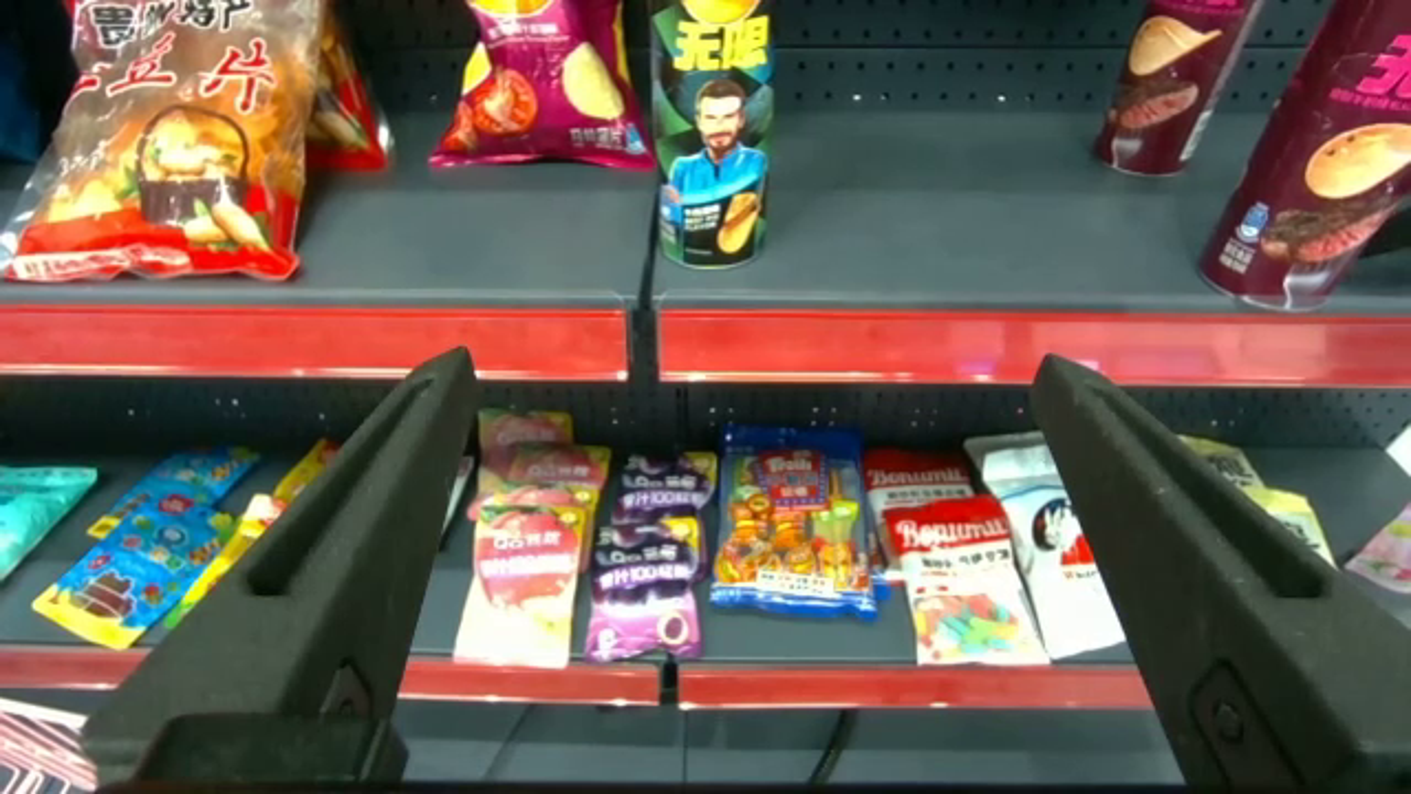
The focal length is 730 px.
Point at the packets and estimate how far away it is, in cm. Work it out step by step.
Location: (772, 519)
Edge pixels: (723, 515), (866, 526)
Size in the image = √((866 − 723)² + (526 − 515)²) = 143 px
True size ≈ 15.0 cm
Depth = focal length × true size ÷ size in the image = 730 × 15.0 ÷ 143 = 76.6 cm
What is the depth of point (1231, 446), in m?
0.898
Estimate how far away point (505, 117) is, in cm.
51.0
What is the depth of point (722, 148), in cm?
38.5
